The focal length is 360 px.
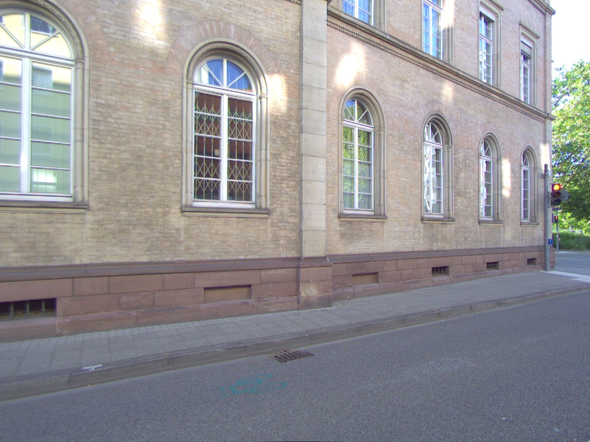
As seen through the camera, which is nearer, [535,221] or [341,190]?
[341,190]

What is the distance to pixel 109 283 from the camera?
541 cm

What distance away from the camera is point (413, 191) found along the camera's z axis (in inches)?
372

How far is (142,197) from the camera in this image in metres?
5.71

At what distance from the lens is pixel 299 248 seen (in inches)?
270

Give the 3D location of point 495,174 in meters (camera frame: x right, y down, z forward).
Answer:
(6.82, -1.53, 12.23)

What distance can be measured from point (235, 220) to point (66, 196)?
99.9 inches

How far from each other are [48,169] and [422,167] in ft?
29.5

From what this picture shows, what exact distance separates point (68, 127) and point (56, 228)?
4.76 feet

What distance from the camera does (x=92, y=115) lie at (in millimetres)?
5413

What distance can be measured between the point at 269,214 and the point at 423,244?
500 centimetres

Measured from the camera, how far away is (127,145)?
561 centimetres

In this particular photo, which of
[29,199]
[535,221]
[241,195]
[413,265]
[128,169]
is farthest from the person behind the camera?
[535,221]

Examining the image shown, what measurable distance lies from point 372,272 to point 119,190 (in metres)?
5.61

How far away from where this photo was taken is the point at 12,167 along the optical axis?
5.51m

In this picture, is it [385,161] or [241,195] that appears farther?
[385,161]

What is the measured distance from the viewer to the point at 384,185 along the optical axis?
878cm

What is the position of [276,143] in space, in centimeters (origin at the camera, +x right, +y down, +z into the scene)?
(-35, -140, 682)

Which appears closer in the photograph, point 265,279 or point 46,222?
point 46,222

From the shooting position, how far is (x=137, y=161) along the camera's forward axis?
18.8ft

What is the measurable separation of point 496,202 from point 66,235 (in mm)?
12298

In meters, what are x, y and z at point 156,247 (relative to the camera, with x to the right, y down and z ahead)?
(-2.20, 0.41, 5.82)

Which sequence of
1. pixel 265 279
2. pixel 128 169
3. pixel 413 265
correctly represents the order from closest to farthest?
pixel 128 169
pixel 265 279
pixel 413 265
